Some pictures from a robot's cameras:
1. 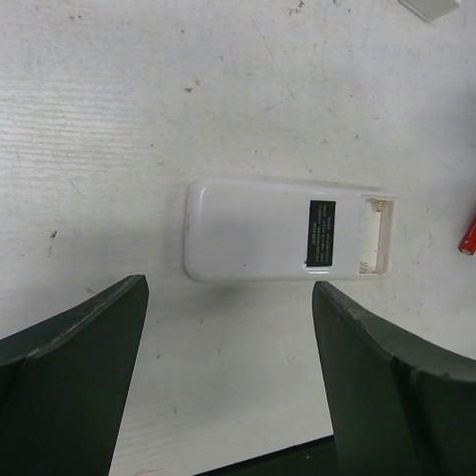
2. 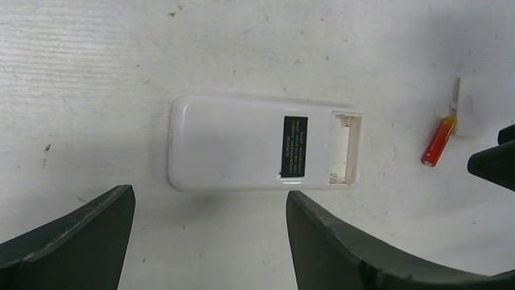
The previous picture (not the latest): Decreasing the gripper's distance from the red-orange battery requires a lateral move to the right.
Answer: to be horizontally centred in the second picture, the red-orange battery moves left.
